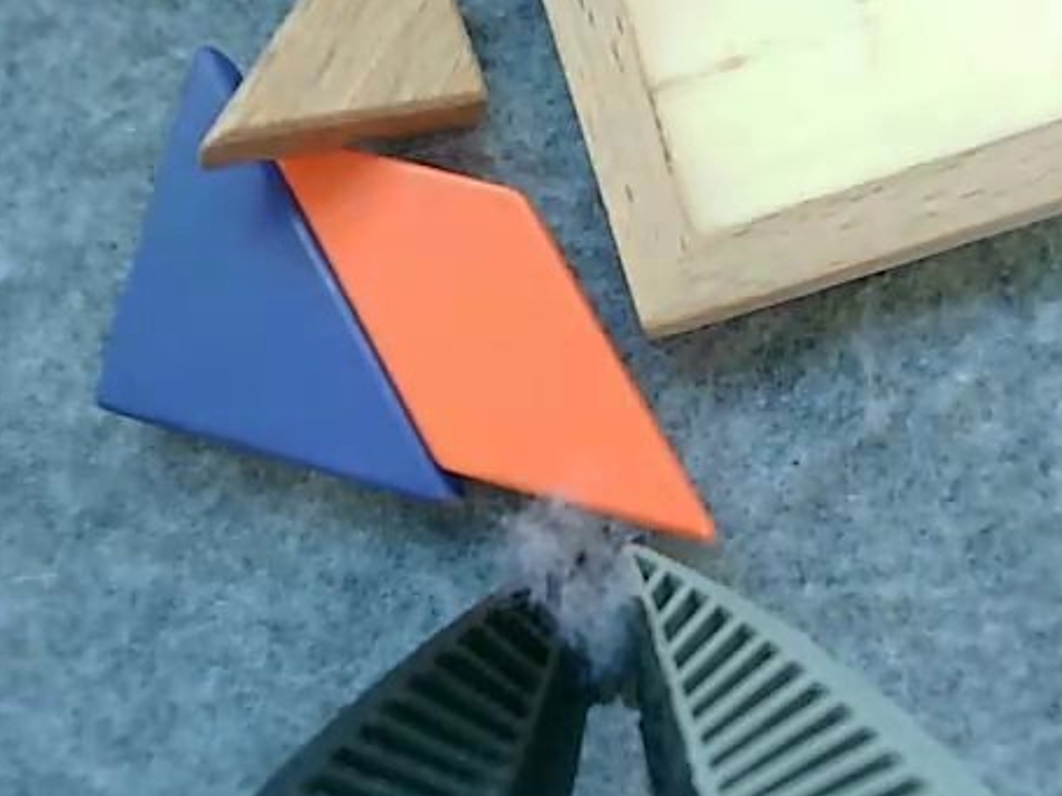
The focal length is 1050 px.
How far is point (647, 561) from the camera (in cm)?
12.0
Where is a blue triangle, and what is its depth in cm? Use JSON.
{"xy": [239, 348], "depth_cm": 12.9}
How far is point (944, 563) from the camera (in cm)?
13.0
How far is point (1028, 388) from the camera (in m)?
0.130
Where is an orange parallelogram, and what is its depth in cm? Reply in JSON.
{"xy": [477, 316], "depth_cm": 12.7}
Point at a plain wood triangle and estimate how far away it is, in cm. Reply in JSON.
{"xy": [367, 59], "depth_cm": 12.6}
